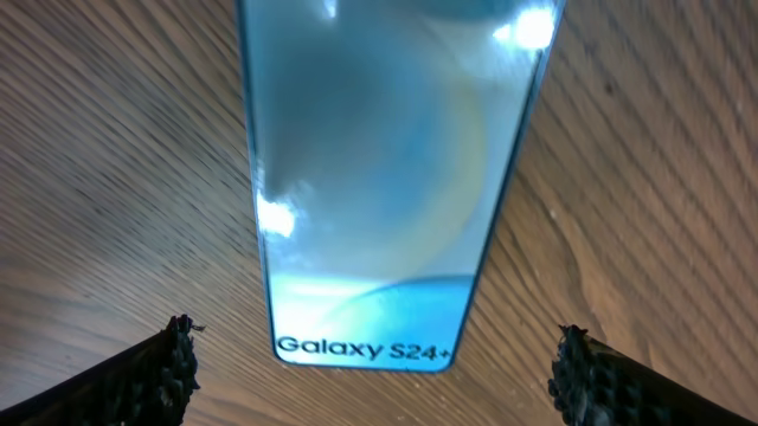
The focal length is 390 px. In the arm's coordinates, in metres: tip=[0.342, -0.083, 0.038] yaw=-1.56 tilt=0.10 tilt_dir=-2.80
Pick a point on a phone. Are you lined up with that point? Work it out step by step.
Phone: at (391, 82)
Spot straight below the gripper: (373, 252)
Gap right in the image ≈ 0.005 m
Gap up in the image ≈ 0.056 m
Image right, in the arm's axes = (cos(yaw), sin(yaw)) = (cos(-1.56), sin(-1.56)) = (0.011, -1.000)
Image up, in the arm's axes = (-sin(yaw), cos(yaw)) = (1.000, 0.011)
Move = gap right × image right + gap up × image up = 0.005 × (0.011, -1.000) + 0.056 × (1.000, 0.011) = (0.056, -0.004) m
Target = tip + move = (0.342, -0.083) + (0.056, -0.004) = (0.398, -0.087) m
Distance to move = √(0.056² + (-0.004)²) = 0.056 m
Lined up (within 0.02 m)? 0.056 ≥ 0.02, so no
